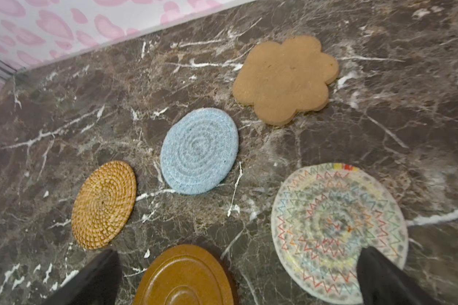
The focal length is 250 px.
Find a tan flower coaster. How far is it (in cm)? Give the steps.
Position in the image: (286, 75)
Opposite edges: (265, 122), (309, 36)
Size in the image = √((309 − 265)² + (122 − 36)²) = 97 px
Physical size ≈ 11.7 cm
Distance from the camera = focal length × physical size / size in the image = 250 × 11.7 / 97 = 30.2 cm
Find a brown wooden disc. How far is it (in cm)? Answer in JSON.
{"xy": [184, 297], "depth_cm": 23.2}
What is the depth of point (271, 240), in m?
0.228
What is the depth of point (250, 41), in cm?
35.2
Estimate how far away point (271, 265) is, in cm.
22.0
